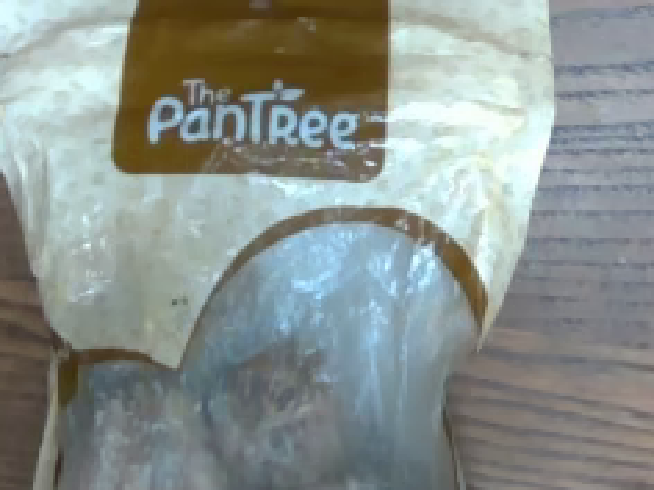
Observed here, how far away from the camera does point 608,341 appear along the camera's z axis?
0.855 ft

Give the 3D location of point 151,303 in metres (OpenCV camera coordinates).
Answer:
(-0.044, 0.015, 0.232)

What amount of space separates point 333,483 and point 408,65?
111mm

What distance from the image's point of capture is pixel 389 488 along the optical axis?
236 mm

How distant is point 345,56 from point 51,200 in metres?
0.083

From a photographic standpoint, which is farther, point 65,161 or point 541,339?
point 541,339

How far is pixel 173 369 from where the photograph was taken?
0.233 metres

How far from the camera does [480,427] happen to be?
0.265 metres

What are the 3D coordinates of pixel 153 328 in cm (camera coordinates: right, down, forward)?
(-4.3, 2.1, 23.2)

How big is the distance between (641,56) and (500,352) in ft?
0.312

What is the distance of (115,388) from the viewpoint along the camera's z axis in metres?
0.233

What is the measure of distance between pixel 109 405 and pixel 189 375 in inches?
0.86

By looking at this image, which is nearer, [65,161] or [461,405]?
[65,161]

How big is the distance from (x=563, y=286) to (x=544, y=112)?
55mm

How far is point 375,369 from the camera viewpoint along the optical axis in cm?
23.6

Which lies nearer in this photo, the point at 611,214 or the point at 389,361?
the point at 389,361

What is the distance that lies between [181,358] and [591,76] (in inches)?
5.47

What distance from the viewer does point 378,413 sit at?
236 mm

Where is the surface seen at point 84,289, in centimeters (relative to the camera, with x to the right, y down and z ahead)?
(-6.0, 1.1, 23.2)

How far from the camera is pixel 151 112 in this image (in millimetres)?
234

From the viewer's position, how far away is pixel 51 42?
0.246 metres
